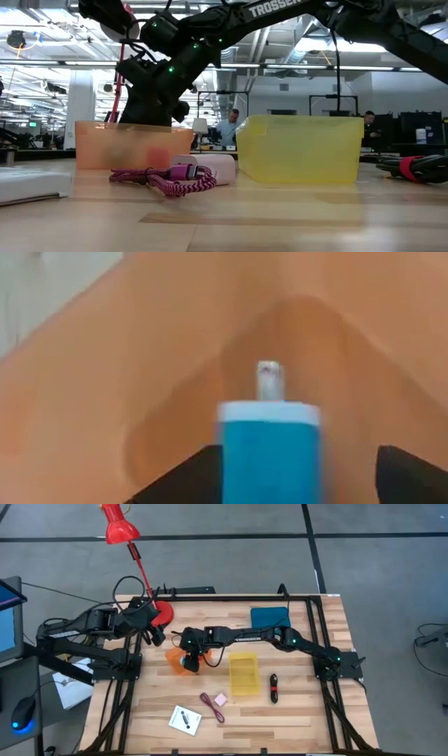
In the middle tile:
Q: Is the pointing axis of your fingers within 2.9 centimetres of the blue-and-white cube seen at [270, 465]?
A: Yes.
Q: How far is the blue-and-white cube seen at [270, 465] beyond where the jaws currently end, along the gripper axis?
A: Around 0.9 inches.
